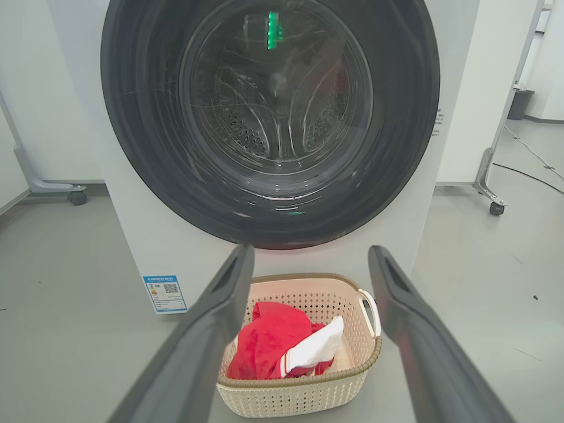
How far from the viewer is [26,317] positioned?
2.209 ft

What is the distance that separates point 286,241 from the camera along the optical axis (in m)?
0.498

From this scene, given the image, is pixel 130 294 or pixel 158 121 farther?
pixel 130 294

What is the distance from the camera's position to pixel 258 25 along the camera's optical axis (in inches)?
15.52

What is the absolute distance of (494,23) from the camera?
2.626 feet

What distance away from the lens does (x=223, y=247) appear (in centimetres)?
54.7

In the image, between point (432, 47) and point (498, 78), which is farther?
point (498, 78)

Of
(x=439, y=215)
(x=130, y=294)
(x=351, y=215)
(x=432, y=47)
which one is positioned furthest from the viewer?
(x=439, y=215)

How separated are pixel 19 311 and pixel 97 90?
0.580 m

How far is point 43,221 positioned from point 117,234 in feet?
1.009

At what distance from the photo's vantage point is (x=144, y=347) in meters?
0.592

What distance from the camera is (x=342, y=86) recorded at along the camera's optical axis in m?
0.430

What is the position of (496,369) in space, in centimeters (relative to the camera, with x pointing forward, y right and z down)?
(50.0, 40.3, 30.0)

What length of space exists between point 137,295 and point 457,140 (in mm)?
1141

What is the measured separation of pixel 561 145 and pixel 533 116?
0.999m

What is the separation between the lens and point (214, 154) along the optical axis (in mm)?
485

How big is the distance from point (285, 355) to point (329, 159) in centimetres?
30.8

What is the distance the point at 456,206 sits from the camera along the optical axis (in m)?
1.065

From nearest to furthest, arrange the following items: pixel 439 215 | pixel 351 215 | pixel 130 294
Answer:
1. pixel 351 215
2. pixel 130 294
3. pixel 439 215

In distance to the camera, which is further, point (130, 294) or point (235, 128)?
point (130, 294)

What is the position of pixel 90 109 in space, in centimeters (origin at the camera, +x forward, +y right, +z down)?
(42.8, -26.8, -14.3)

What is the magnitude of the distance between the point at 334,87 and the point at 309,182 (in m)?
0.157

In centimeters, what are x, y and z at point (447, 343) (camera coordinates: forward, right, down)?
(6.1, 3.7, 3.0)
